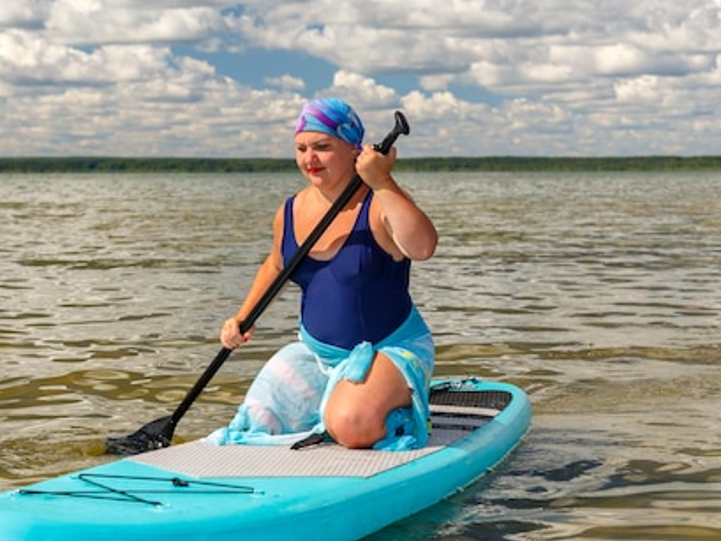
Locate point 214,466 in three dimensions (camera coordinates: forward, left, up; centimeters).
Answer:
(559, 67, -89)

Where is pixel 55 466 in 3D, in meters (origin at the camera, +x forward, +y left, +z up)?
(6.95, 1.73, -1.11)

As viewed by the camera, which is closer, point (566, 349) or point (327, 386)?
point (327, 386)

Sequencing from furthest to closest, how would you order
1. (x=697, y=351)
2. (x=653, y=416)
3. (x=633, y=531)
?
(x=697, y=351) → (x=653, y=416) → (x=633, y=531)

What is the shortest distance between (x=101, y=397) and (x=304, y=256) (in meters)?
3.31

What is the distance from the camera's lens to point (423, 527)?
5681 mm

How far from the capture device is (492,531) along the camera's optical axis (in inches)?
222

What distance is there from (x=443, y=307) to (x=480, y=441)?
7861 millimetres

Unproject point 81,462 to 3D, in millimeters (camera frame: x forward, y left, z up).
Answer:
(7025, 1593, -1099)

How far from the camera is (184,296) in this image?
15.8 metres

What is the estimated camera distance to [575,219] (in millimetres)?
35884

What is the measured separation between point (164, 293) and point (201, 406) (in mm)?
7388

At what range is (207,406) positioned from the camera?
29.3 feet

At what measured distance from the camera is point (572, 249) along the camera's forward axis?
2338cm

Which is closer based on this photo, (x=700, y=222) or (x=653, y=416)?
(x=653, y=416)

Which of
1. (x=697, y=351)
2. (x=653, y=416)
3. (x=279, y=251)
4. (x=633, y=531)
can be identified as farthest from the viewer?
(x=697, y=351)

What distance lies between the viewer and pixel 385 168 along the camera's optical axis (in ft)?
19.4

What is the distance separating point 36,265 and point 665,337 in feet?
39.6

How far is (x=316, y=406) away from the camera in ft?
21.3

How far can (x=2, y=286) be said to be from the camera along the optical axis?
17056 millimetres

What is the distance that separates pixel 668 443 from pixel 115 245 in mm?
19250

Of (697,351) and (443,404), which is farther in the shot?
(697,351)

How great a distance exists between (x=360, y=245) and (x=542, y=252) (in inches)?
653
